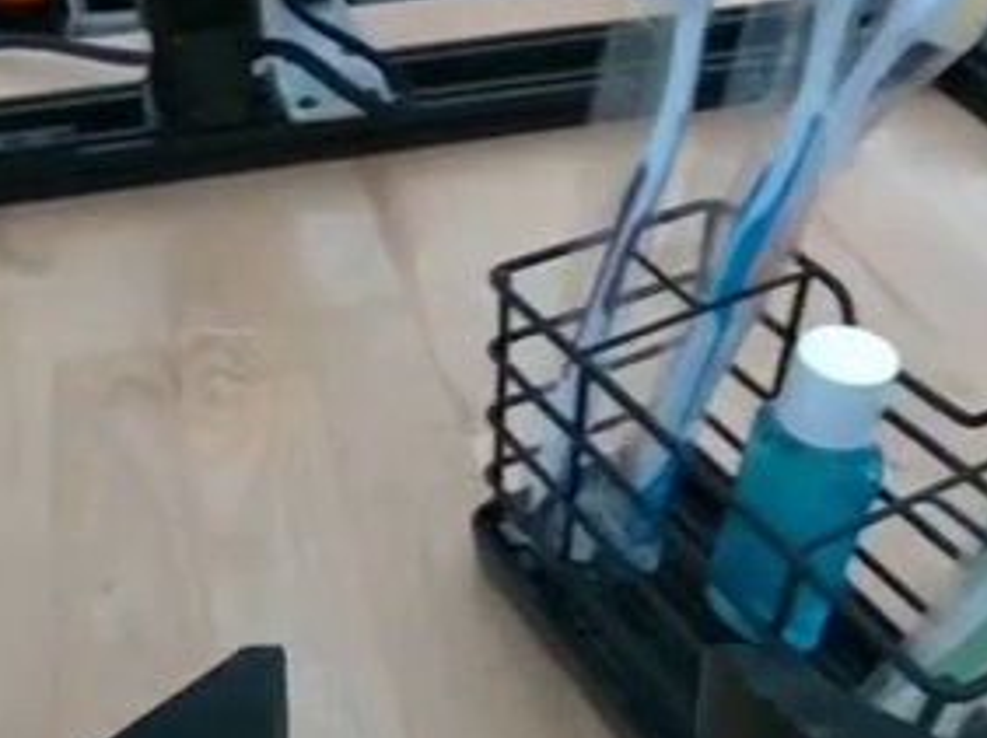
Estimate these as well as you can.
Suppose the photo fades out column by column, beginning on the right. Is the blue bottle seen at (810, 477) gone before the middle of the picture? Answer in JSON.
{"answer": "yes"}
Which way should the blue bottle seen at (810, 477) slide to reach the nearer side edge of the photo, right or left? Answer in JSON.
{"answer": "right"}
